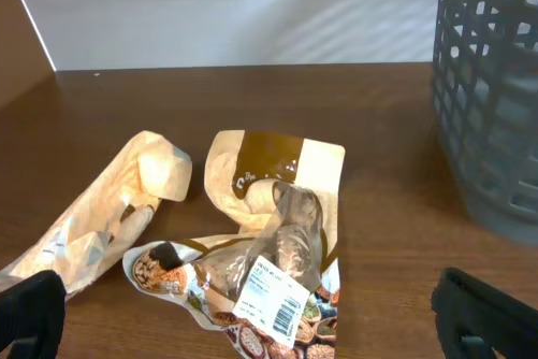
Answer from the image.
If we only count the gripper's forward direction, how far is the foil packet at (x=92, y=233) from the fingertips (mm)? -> 132 mm
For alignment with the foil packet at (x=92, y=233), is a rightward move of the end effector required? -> no
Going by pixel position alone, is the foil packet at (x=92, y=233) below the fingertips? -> no
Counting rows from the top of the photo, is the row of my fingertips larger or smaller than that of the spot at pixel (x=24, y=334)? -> smaller
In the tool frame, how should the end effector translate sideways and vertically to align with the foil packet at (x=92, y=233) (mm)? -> left 121 mm and down 82 mm
